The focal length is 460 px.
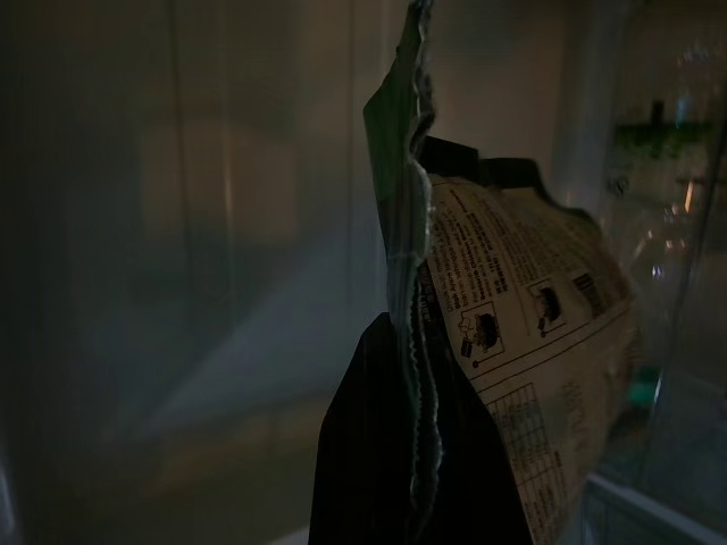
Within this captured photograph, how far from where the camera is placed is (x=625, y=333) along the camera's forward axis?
0.506ft

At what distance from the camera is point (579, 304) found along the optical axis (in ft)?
0.444

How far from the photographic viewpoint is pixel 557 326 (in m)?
0.125

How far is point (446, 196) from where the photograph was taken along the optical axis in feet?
0.407

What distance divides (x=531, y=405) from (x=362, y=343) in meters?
0.056

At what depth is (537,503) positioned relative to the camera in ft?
0.366

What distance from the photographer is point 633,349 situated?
0.522ft

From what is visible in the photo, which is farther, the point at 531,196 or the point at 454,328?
the point at 531,196

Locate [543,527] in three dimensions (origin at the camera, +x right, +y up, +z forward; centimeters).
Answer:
(4.5, -6.3, 11.2)

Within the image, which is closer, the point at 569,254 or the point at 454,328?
the point at 454,328

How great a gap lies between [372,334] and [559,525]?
0.082 metres

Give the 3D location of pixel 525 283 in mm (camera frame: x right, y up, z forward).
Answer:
(44, -3, 123)

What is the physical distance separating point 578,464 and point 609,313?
50 mm

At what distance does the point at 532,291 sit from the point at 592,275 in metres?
0.039

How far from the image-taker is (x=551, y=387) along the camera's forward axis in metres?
0.119

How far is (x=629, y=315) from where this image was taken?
0.522 feet

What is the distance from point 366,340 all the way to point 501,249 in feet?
0.190

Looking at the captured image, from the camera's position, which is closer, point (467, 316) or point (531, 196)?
point (467, 316)

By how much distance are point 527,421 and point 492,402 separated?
0.013 meters

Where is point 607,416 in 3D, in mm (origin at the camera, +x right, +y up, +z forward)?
(75, -44, 139)

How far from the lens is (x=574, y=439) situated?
12.4 cm
